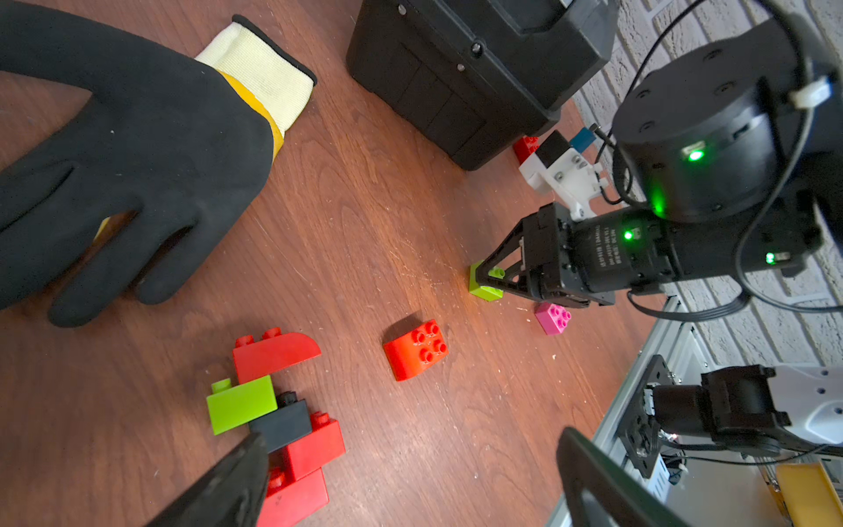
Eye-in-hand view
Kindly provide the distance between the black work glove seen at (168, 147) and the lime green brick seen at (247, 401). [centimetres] Measured point to point, the black work glove seen at (168, 147) and the lime green brick seen at (247, 401) are 16.3 cm apart.
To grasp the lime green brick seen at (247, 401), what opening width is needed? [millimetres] Width-wise, the lime green brick seen at (247, 401) comes in at 19 mm.
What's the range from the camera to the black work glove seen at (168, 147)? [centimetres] Looking through the camera, the black work glove seen at (168, 147) is about 19.4 cm away.
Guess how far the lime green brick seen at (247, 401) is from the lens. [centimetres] Measured from the camera, the lime green brick seen at (247, 401) is 16.3 cm away.
